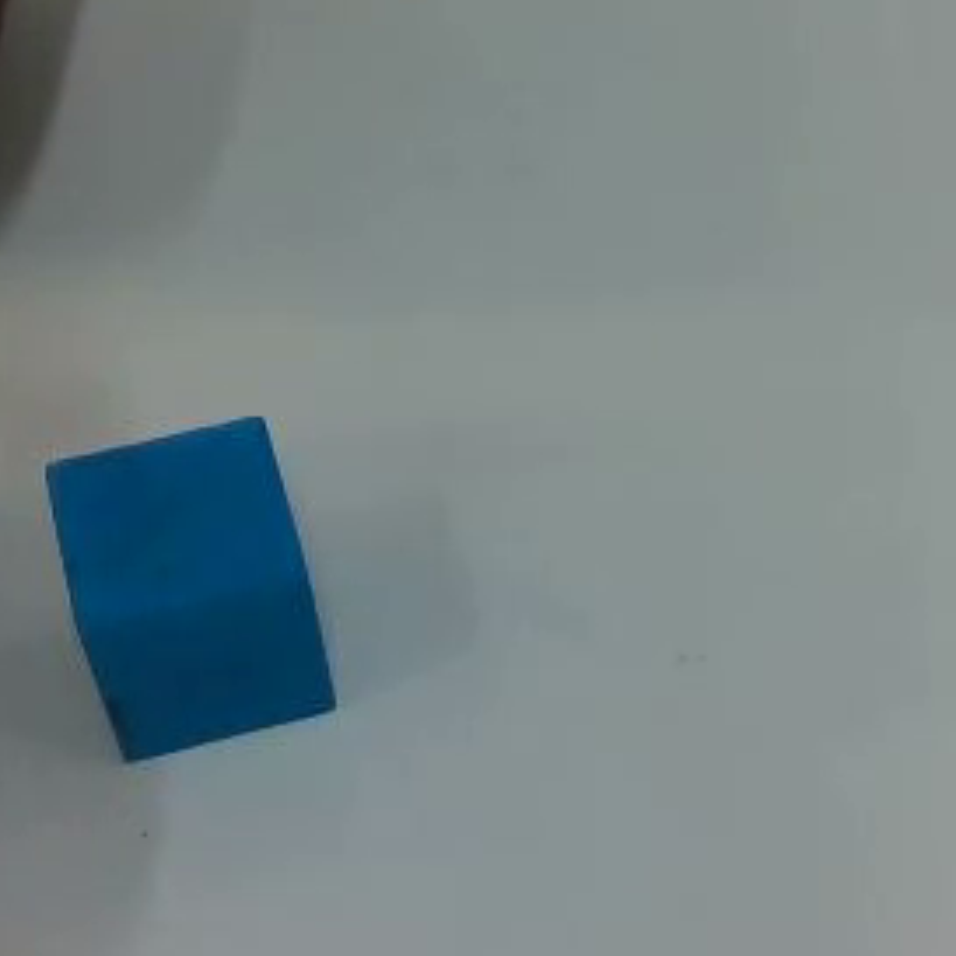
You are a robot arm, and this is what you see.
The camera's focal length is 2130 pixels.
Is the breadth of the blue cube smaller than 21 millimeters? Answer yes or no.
No
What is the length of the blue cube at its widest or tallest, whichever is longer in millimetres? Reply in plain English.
Lengthwise, the blue cube comes in at around 67 millimeters.
